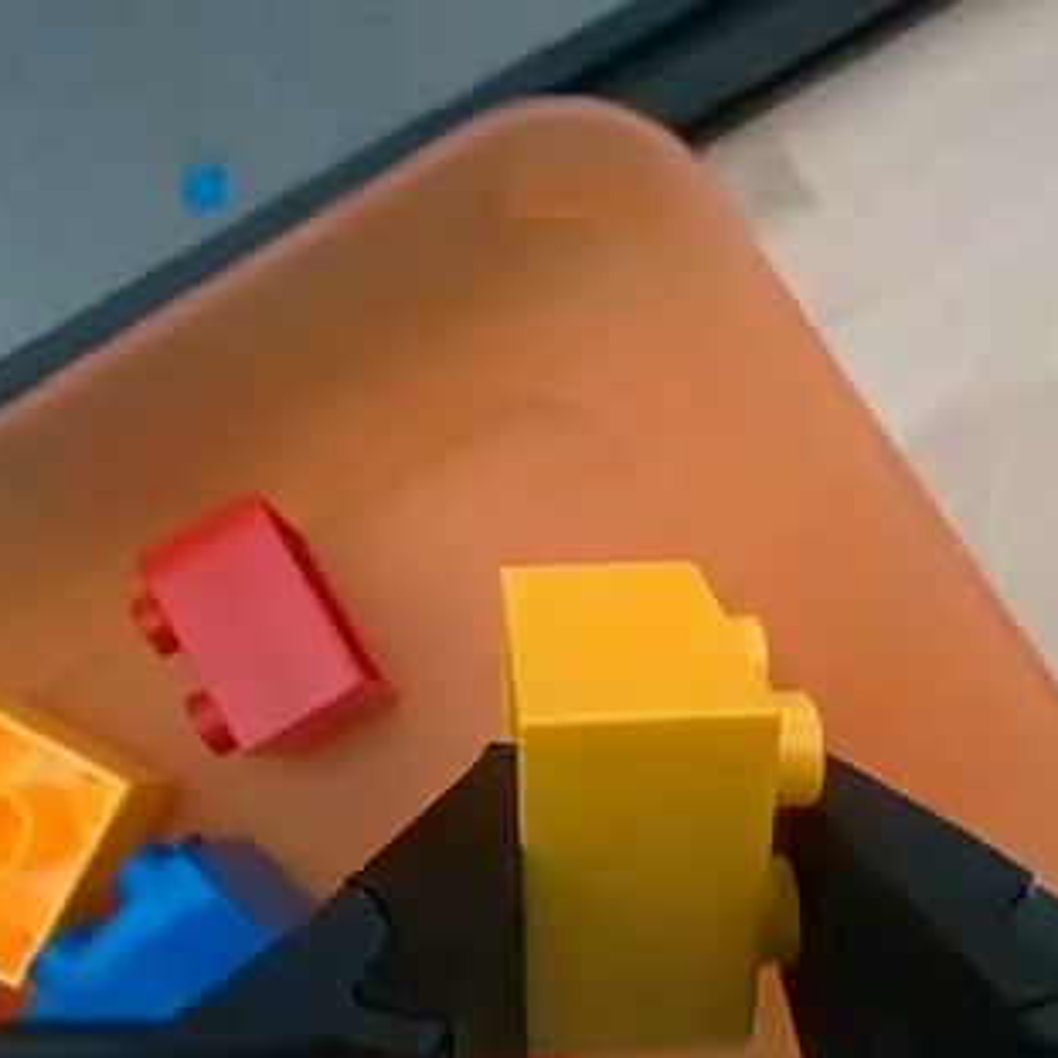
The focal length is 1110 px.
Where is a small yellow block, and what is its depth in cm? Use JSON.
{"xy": [631, 801], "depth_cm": 8.5}
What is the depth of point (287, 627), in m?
0.15
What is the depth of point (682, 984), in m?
0.09
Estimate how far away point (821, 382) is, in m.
0.12
